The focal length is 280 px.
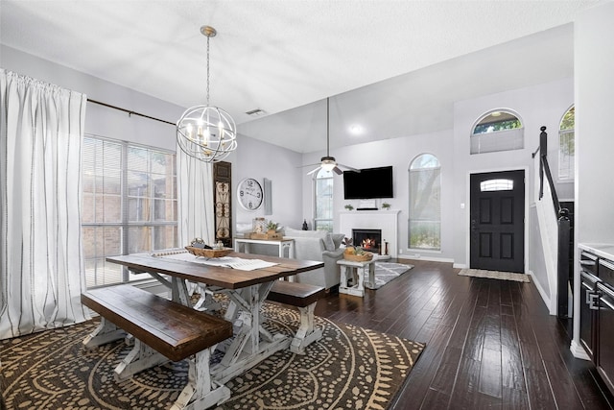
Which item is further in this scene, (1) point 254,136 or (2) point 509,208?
(1) point 254,136

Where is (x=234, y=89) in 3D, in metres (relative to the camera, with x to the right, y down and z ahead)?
(-0.95, -1.52, 3.71)

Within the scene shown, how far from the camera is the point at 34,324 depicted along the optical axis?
2.77 metres

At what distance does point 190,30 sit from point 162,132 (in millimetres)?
1920

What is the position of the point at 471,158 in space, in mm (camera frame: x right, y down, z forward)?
(3268, -915, 5594)

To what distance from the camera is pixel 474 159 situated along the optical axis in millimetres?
5562

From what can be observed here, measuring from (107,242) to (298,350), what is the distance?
2789mm

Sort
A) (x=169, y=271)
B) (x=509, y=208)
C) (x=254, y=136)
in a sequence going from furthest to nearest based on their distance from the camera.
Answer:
(x=254, y=136), (x=509, y=208), (x=169, y=271)

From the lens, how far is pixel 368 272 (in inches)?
184

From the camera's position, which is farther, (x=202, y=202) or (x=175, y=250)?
(x=202, y=202)

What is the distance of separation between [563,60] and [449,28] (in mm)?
3387

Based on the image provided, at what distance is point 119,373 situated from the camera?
1.96m

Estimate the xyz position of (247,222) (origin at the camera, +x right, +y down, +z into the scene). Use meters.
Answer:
(-1.43, 0.42, 6.84)

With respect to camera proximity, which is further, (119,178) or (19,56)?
(119,178)

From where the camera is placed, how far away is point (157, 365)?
7.20ft

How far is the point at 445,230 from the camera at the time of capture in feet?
21.3

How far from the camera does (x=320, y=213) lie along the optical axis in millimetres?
8555

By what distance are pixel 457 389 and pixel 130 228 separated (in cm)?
390

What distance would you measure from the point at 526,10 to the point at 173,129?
14.0 ft

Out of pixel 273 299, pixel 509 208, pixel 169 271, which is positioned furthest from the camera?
pixel 509 208

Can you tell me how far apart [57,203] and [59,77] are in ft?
4.63

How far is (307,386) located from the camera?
1.88 m

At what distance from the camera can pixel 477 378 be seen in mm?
1930
